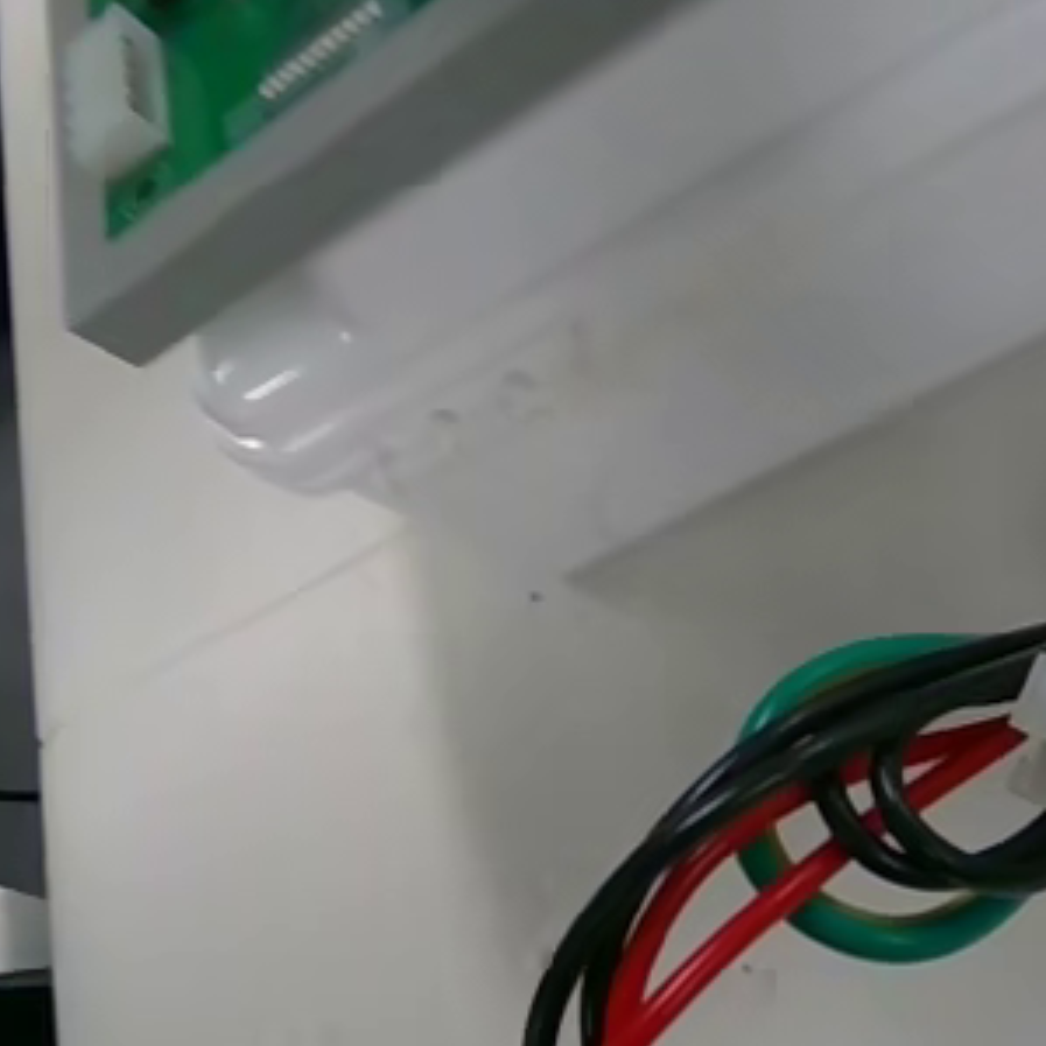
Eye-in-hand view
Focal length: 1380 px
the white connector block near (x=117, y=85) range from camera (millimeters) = 201
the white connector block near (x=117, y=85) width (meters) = 0.014
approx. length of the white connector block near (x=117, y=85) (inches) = 1.0
